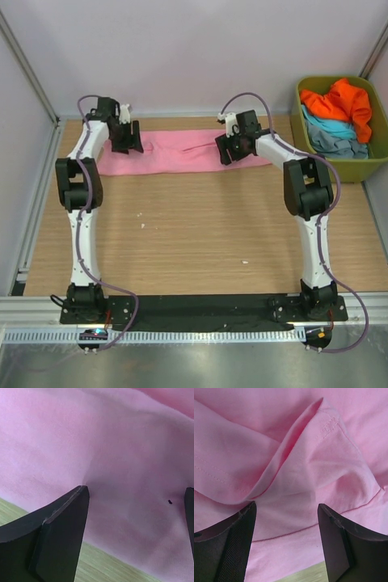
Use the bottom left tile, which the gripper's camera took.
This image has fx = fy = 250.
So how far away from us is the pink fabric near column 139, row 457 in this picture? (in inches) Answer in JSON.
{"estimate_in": 6}
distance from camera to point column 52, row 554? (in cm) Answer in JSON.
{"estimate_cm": 10}
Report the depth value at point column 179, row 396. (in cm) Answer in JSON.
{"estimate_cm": 13}
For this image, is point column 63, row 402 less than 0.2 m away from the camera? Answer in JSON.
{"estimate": true}
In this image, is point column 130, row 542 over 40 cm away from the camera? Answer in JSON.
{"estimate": false}
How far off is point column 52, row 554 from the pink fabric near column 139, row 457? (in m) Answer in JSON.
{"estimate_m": 0.07}
